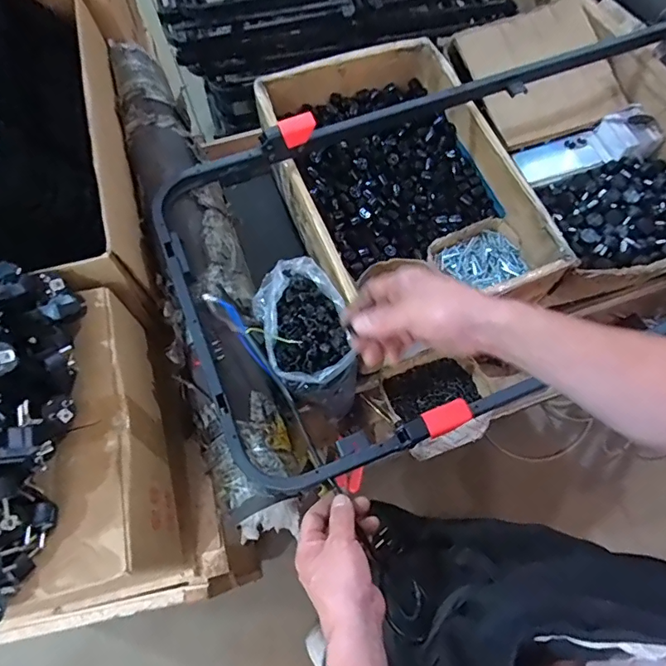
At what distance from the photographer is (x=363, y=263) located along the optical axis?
87.8 centimetres

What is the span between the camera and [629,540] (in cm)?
131.3

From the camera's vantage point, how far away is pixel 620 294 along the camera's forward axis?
88.0cm

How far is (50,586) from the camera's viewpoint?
49.5 cm

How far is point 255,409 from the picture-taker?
24.95 inches

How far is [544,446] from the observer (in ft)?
4.78

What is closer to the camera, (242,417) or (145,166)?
(242,417)

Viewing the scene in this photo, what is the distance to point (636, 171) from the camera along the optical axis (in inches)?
36.13

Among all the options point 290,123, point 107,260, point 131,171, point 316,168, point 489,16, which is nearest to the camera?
point 107,260

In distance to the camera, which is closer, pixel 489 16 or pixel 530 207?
pixel 530 207

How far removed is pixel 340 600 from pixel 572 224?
70.0 cm

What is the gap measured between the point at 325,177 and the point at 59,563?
72.2 cm

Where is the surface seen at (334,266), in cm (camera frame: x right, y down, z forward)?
(0.2, -9.8, 73.1)

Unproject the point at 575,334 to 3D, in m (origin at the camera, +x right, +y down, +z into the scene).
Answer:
(0.215, 0.001, 0.439)

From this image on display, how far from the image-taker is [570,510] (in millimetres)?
1426

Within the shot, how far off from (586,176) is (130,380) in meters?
0.86

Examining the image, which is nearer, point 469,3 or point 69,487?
point 69,487

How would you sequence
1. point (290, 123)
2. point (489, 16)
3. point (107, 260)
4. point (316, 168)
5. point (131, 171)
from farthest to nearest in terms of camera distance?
point (489, 16) > point (316, 168) > point (131, 171) > point (290, 123) > point (107, 260)

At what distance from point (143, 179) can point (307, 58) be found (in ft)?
3.36

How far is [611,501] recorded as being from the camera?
1.38 metres

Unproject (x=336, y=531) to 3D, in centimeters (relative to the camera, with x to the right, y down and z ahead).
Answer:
(0.4, 20.6, 51.4)

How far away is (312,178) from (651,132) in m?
0.64

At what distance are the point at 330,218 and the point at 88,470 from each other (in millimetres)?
577
